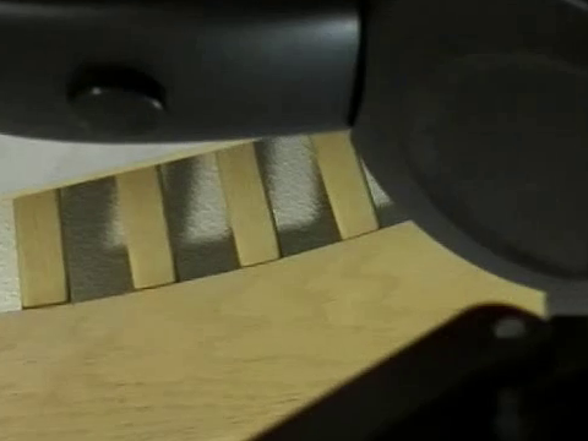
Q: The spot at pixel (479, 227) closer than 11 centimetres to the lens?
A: No.
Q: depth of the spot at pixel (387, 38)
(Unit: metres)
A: 0.161 metres.
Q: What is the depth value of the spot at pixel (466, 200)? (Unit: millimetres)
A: 180 millimetres.
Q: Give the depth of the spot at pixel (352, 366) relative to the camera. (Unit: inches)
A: 19.6 inches.
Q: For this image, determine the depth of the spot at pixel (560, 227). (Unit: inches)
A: 6.8 inches.
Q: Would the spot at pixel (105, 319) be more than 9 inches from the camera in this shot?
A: Yes.
